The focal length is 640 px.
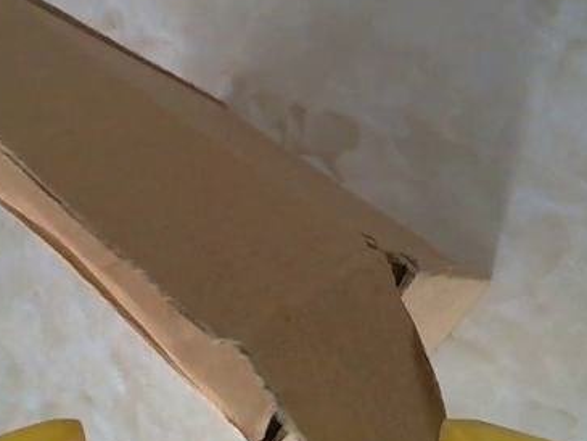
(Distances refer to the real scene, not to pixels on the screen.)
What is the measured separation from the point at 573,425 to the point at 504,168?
0.103 meters

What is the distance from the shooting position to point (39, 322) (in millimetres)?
354

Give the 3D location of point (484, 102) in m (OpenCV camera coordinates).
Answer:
(0.080, -0.050, 0.269)

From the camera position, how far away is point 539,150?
25.9cm

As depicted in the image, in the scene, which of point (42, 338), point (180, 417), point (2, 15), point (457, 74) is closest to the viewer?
point (2, 15)

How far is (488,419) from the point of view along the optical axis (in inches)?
10.17

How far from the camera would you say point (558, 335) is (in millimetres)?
251

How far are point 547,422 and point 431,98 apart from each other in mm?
139

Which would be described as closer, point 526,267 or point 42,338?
point 526,267

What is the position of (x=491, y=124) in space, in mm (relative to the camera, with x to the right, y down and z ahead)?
(82, -40, 267)

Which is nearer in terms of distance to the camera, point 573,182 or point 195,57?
point 573,182

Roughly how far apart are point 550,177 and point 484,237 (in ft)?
0.114

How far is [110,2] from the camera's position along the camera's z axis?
13.94 inches

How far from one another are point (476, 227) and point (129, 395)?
0.193 m

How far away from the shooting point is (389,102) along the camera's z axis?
28.5 centimetres

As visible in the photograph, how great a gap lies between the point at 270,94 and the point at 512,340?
0.511 feet

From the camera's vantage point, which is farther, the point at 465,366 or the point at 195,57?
the point at 195,57

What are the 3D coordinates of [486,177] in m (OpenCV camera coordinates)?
(0.080, -0.018, 0.266)

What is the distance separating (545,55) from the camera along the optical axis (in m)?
0.261

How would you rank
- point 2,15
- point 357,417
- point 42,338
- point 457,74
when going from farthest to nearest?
point 42,338
point 457,74
point 2,15
point 357,417

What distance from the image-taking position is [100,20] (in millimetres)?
356

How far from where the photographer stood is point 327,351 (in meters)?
0.095
